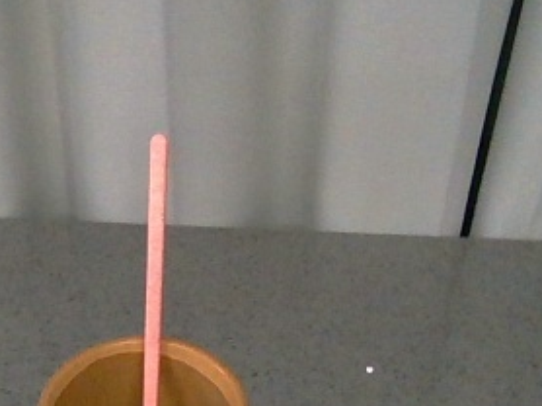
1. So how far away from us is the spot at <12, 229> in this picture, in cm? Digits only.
63.1
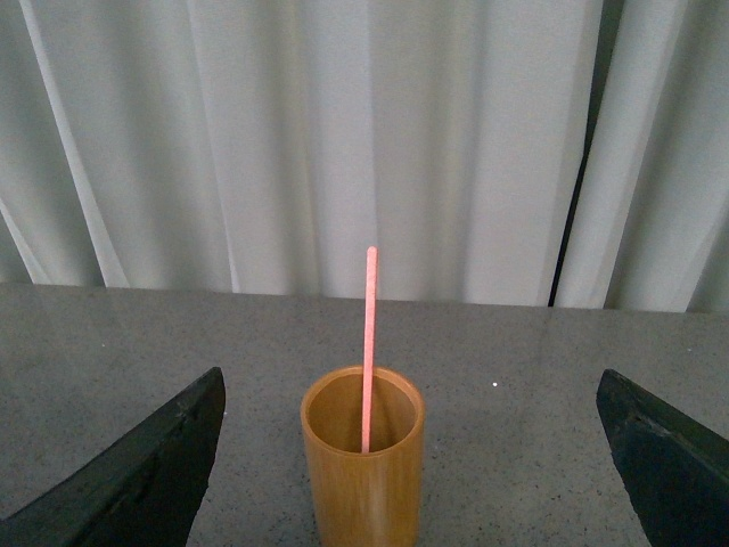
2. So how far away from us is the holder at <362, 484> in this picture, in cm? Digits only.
27.3
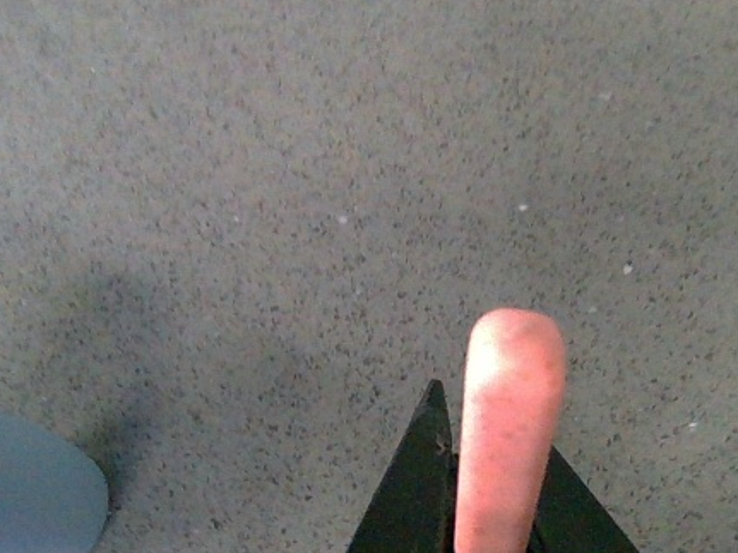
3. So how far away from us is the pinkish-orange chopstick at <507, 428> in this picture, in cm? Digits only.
6.1
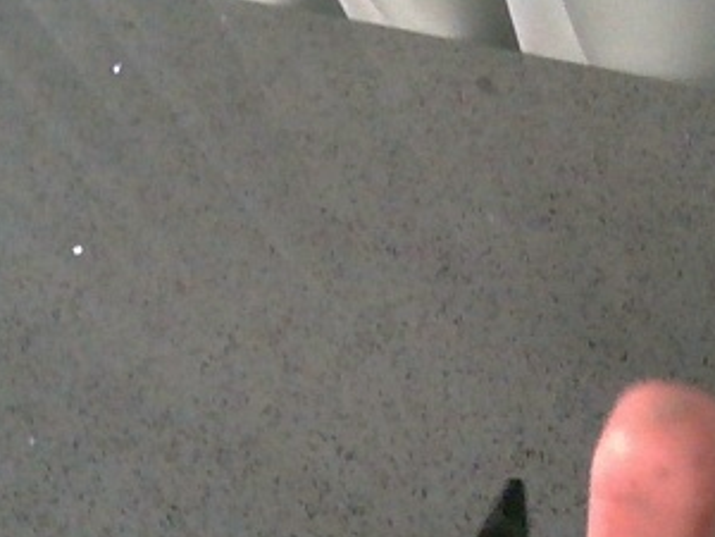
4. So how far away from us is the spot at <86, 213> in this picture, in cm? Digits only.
57.7
